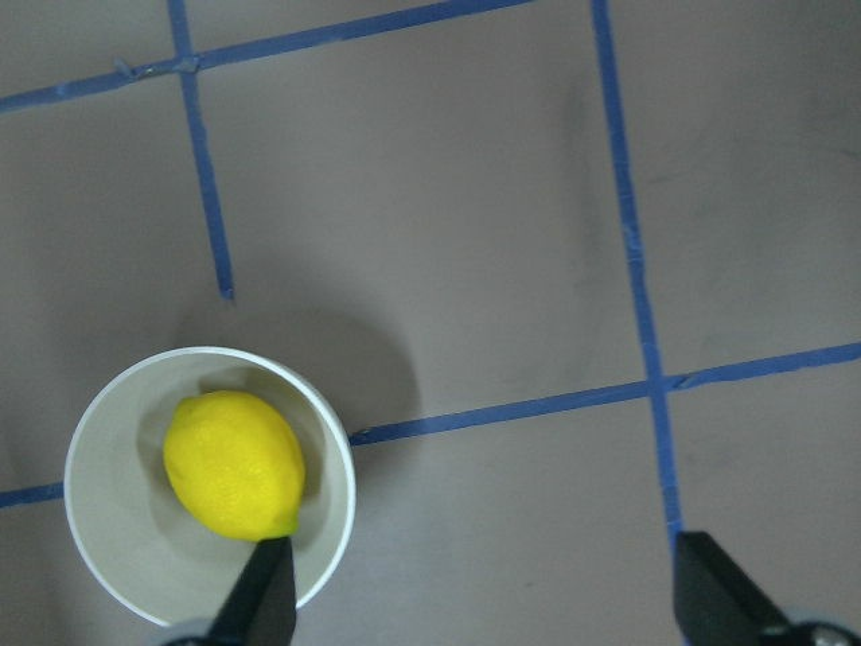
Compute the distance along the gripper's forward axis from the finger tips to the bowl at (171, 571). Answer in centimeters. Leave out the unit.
18
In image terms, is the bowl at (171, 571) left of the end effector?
yes
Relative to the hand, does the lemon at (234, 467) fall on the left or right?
left
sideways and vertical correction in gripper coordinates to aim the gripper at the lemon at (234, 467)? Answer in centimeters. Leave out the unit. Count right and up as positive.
-12, -4
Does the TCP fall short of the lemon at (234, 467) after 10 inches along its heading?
no
